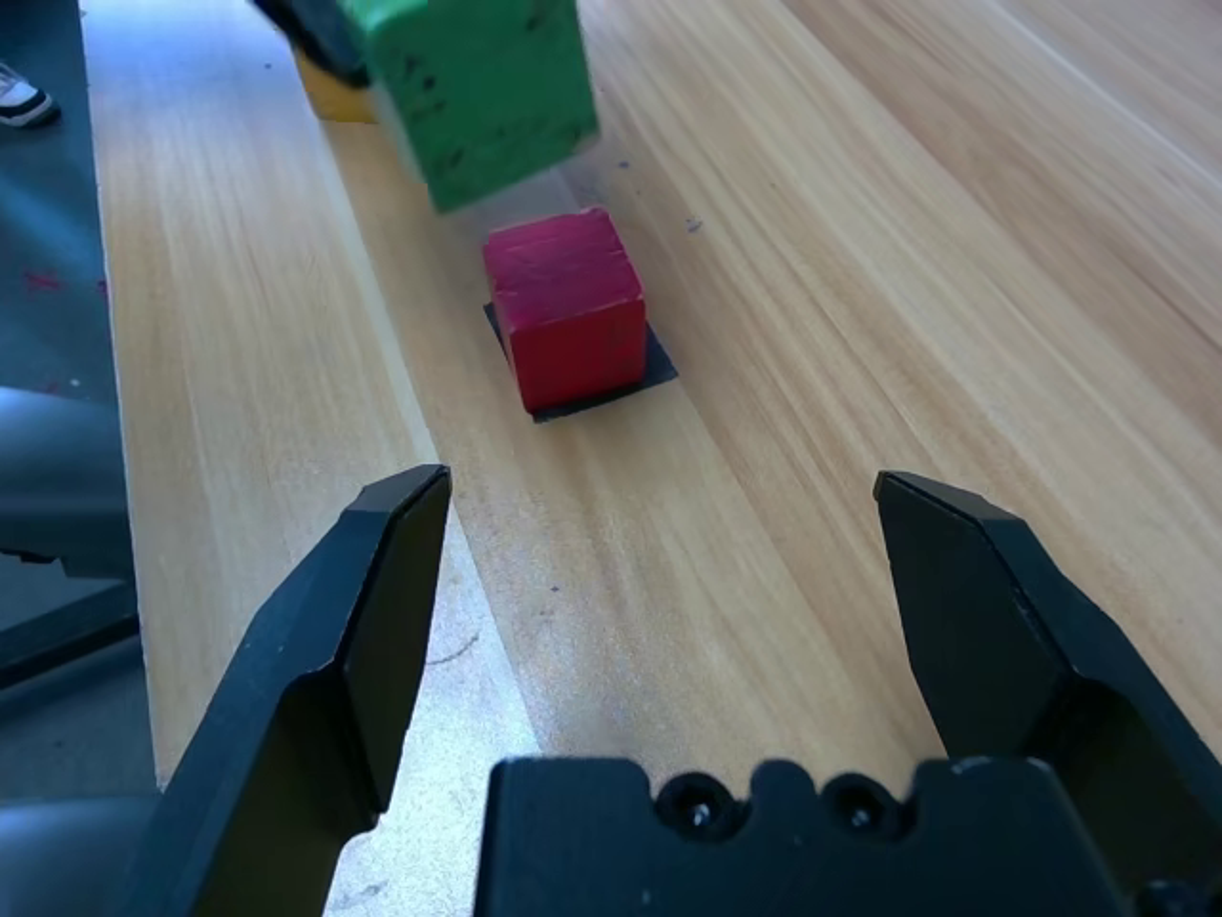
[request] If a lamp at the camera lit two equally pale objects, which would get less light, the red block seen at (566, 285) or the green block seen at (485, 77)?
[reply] the red block
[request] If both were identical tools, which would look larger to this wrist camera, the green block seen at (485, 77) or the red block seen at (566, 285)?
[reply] the green block
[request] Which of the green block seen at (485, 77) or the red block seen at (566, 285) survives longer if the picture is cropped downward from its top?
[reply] the red block
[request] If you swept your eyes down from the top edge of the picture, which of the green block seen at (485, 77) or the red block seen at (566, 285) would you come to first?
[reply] the green block
